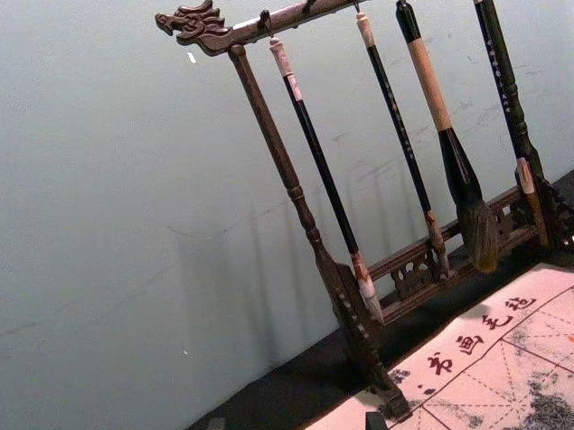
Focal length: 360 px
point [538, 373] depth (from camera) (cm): 20.9
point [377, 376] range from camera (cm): 24.6
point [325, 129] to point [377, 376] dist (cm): 25.8
